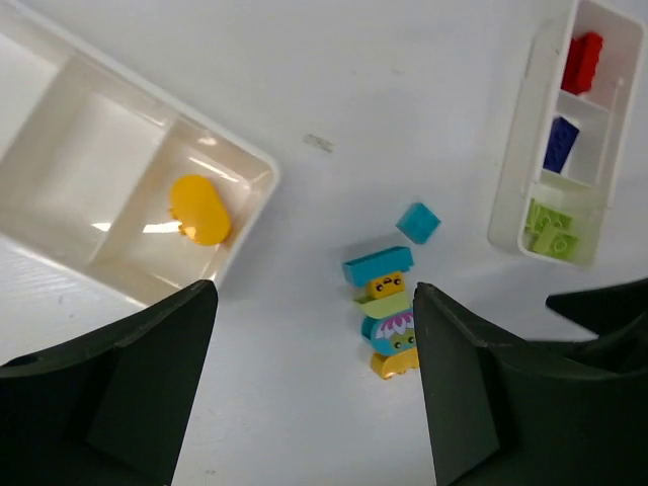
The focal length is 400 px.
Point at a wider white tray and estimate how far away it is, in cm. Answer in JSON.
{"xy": [97, 144], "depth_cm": 35.2}
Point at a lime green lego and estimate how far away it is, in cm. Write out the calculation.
Position in the image: (554, 243)
Edge pixels: (550, 256), (562, 231)
Size in pixels = √((562 − 550)² + (256 − 231)²) = 28 px
Physical size ≈ 3.0 cm
Depth = focal length × physical size ÷ size in pixels = 400 × 3.0 ÷ 28 = 42.9 cm
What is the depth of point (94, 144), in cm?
35.1
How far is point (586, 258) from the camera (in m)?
0.409
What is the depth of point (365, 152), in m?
0.409
